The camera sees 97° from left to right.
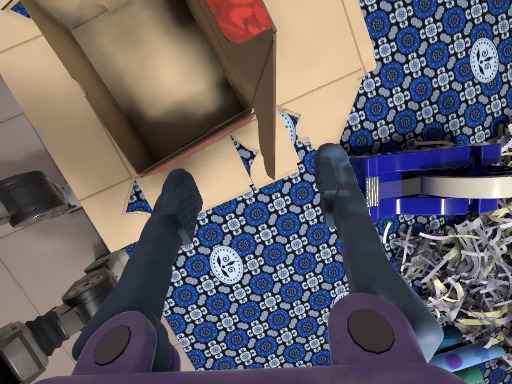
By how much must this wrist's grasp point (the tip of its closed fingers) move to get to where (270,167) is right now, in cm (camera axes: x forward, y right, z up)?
(2.4, 1.1, 0.9)

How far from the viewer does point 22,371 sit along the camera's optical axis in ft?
1.652

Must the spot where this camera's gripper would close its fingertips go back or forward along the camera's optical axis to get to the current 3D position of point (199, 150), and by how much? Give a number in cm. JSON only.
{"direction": "forward", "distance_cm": 12.7}

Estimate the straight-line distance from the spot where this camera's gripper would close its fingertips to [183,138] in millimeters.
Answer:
166

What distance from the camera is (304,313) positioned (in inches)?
12.84

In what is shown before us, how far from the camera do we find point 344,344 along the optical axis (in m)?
0.049

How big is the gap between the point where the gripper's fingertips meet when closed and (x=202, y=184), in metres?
0.157

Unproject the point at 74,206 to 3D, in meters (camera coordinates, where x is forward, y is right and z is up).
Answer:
(0.877, -0.704, -0.056)

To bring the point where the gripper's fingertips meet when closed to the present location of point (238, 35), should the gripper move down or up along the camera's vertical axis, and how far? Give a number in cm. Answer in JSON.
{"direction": "up", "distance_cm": 5.1}

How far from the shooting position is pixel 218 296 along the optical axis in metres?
0.307

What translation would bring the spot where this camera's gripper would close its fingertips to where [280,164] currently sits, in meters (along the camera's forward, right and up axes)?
(0.150, 0.032, 0.027)

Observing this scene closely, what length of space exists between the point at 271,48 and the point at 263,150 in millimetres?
88

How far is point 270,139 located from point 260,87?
0.110 feet

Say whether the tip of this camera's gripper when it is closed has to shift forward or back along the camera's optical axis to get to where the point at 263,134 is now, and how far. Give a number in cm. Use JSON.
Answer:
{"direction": "forward", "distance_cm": 2.8}

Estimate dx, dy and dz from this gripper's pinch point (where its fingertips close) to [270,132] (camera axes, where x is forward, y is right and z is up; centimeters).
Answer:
(-0.1, 1.0, 2.7)

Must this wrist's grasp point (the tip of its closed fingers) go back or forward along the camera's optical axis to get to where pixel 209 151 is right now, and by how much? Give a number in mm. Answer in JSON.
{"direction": "forward", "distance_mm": 138}

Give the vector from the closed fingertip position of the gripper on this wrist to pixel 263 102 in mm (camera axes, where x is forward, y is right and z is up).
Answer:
(4, 6, 47)

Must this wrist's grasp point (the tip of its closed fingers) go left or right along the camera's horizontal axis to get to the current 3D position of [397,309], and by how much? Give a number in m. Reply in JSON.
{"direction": "right", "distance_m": 0.034}

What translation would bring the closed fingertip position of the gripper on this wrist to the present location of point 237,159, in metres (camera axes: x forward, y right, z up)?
(0.144, -0.022, 0.032)

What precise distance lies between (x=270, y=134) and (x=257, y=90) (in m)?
0.041
